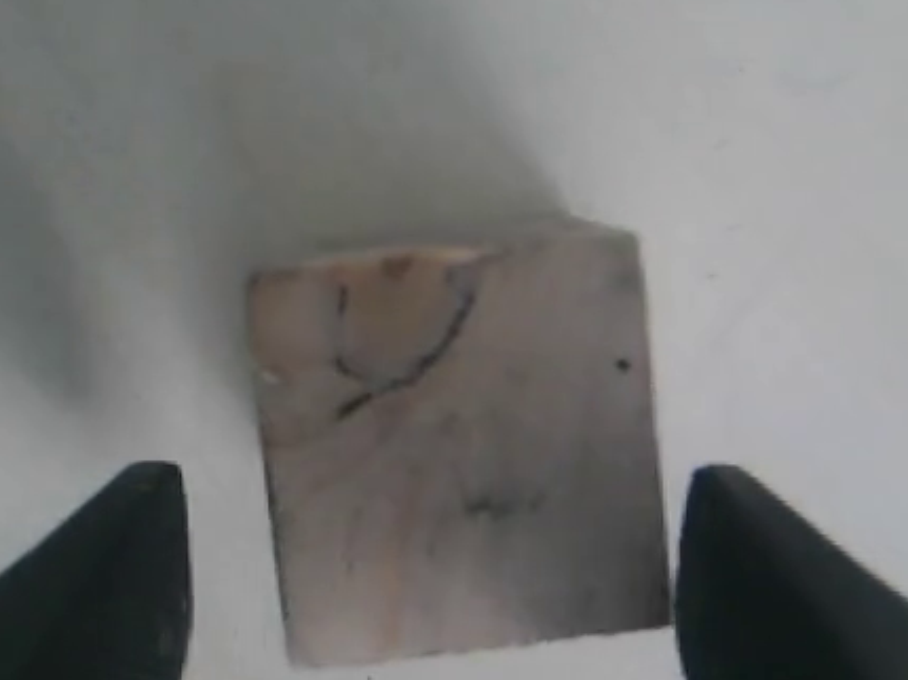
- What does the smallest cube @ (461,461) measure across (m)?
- About 0.038 metres.
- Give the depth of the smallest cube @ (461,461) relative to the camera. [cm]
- 10.2 centimetres or so.
